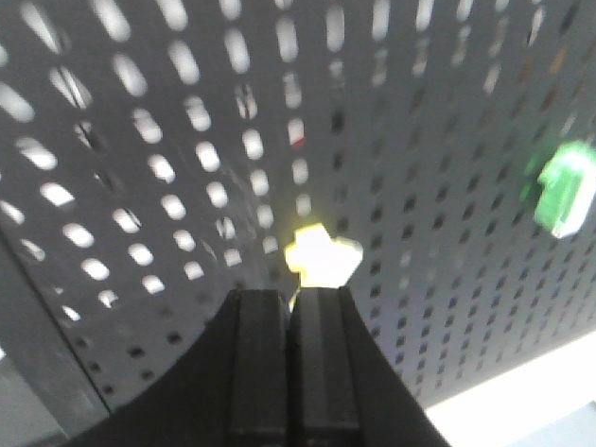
Do you think the spot at pixel (185, 137) or the spot at pixel (282, 290) is closer to the camera? -> the spot at pixel (185, 137)
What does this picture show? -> It shows a dark gripper in front of a dark perforated panel that has a yellow piece and a green piece on it.
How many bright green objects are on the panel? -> There is one bright green object.
Which is at a greater distance from the camera, the spot at pixel (381, 38) or the yellow switch @ (321, 255)? -> the yellow switch @ (321, 255)
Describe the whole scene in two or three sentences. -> A dark panel covered in rows of small slotted holes fills most of the view, with a bright yellow piece near the middle and a green piece towards the right. A dark gripper reaches up from the bottom edge in front of the panel. A pale surface shows at the lower right.
